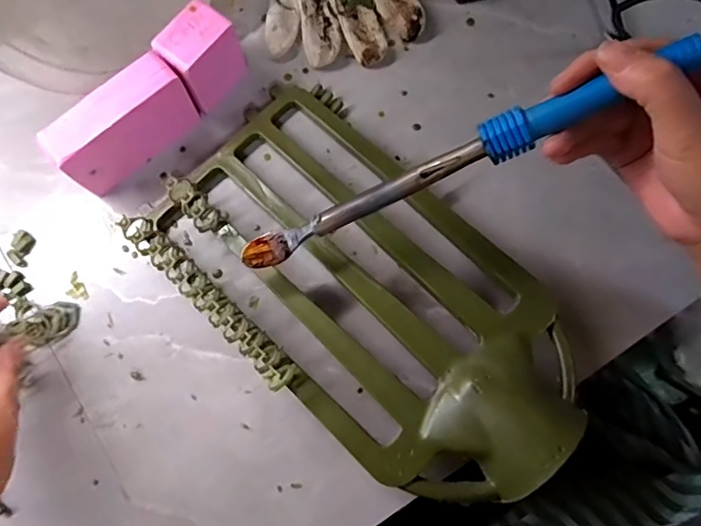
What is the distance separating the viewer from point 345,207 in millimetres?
332

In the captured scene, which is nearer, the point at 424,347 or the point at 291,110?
the point at 424,347

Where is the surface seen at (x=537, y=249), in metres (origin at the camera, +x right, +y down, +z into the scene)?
(0.151, -0.011, 0.422)

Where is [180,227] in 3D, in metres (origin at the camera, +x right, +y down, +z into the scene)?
(-0.139, -0.029, 0.416)

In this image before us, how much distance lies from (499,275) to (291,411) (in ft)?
0.608

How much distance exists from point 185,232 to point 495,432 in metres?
0.274

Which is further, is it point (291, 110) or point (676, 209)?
point (291, 110)

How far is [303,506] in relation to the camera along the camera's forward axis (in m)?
0.376

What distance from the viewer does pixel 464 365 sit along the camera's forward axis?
0.358 meters

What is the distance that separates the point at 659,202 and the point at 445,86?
0.705 feet

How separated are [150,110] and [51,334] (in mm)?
188

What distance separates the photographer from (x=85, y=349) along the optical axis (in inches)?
15.44

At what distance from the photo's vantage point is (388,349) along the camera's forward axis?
0.405 meters

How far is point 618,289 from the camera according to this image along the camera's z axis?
1.346ft

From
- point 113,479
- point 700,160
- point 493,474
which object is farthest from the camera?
point 113,479

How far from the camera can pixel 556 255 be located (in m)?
0.419

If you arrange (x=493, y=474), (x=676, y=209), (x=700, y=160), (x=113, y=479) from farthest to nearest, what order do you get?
(x=113, y=479), (x=493, y=474), (x=676, y=209), (x=700, y=160)

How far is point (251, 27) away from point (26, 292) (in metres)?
0.294

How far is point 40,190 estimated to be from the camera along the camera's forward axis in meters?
0.422

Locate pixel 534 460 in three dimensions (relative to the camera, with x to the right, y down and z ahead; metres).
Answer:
(0.111, 0.120, 0.319)

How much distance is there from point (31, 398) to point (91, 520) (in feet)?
0.328

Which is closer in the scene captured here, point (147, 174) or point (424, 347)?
point (424, 347)

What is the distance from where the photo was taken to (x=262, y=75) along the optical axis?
1.478 feet
